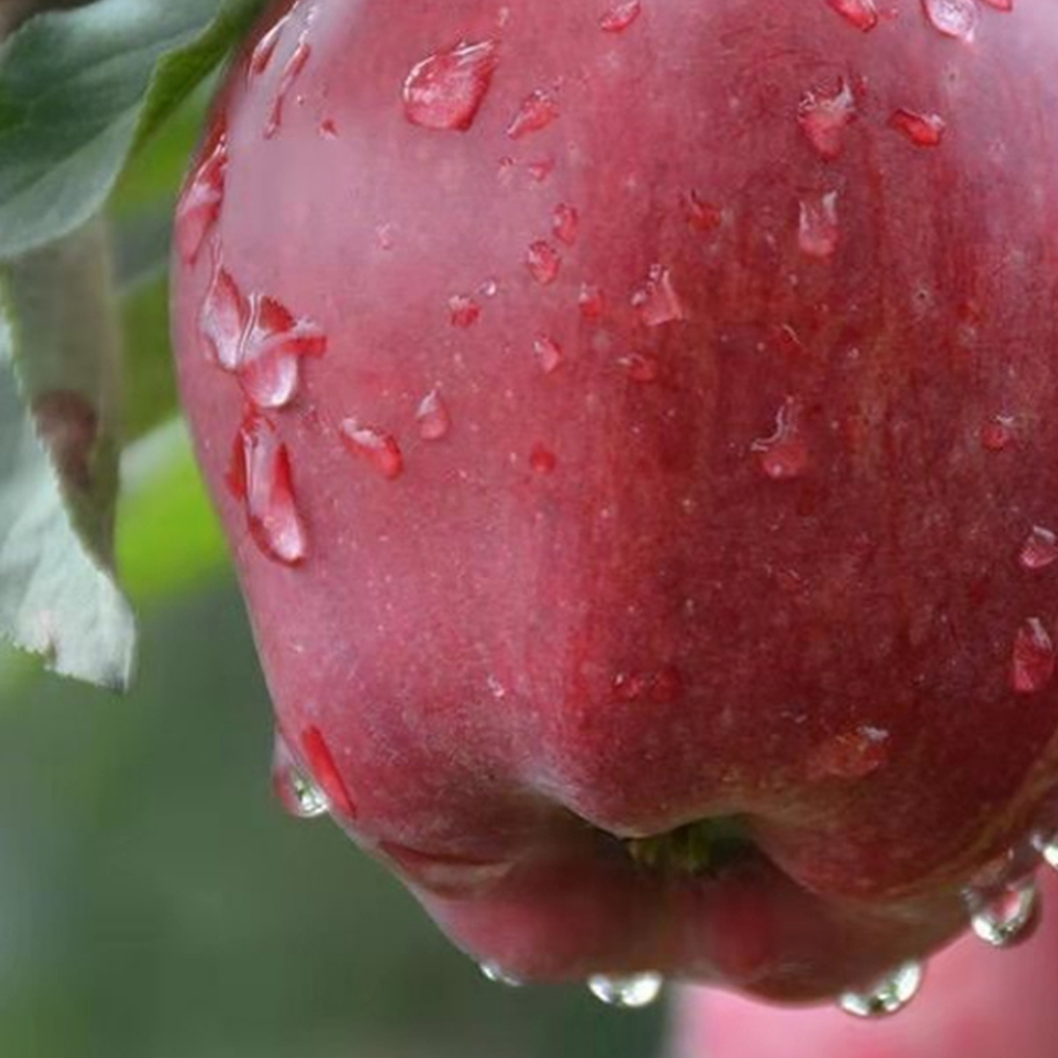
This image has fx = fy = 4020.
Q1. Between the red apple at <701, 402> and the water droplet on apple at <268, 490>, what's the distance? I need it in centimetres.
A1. Straight line: 3.3 centimetres.

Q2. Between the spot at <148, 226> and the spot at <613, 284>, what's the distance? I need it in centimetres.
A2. Straight line: 11.4 centimetres.

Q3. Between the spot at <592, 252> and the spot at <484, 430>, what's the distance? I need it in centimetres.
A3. Straight line: 1.4 centimetres.

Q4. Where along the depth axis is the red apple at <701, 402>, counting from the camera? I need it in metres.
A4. I'd estimate 0.268 metres.

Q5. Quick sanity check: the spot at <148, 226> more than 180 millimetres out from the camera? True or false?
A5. True.

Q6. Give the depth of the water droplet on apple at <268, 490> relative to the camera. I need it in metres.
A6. 0.281 metres, roughly.

